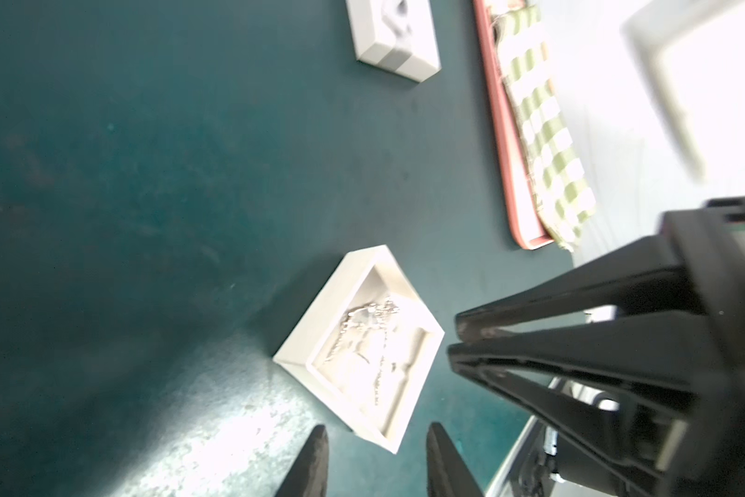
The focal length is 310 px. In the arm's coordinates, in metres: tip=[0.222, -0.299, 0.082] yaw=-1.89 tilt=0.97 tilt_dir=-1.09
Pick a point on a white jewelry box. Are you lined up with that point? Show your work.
White jewelry box: at (311, 341)
Where the gripper would land, going straight down: (267, 403)
Error right in the picture ≈ 0.011 m
Error up in the picture ≈ 0.027 m
Picture right, in the arm's axes = (cos(yaw), sin(yaw)) = (cos(-1.89), sin(-1.89)) = (-0.314, -0.949)
Picture up, in the arm's axes = (-sin(yaw), cos(yaw)) = (0.949, -0.314)
Move = error right * picture right + error up * picture up = 0.011 * (-0.314, -0.949) + 0.027 * (0.949, -0.314) = (0.022, -0.019) m
New position = tip + move = (0.222, -0.299) + (0.022, -0.019) = (0.244, -0.318) m
Distance to move = sqrt(0.022^2 + (-0.019)^2) = 0.029 m
Lined up (within 0.02 m)? 0.029 >= 0.02, so no
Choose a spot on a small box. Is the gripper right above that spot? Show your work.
Small box: at (392, 26)
Where the gripper would land, going straight down: (267, 403)
Error right in the picture ≈ 0.062 m
Error up in the picture ≈ 0.215 m
Picture right, in the arm's axes = (cos(yaw), sin(yaw)) = (cos(-1.89), sin(-1.89)) = (-0.314, -0.949)
Picture up, in the arm's axes = (-sin(yaw), cos(yaw)) = (0.949, -0.314)
Move = error right * picture right + error up * picture up = 0.062 * (-0.314, -0.949) + 0.215 * (0.949, -0.314) = (0.185, -0.126) m
New position = tip + move = (0.222, -0.299) + (0.185, -0.126) = (0.407, -0.425) m
Distance to move = sqrt(0.185^2 + (-0.126)^2) = 0.224 m
Lined up (within 0.02 m)? 0.224 >= 0.02, so no
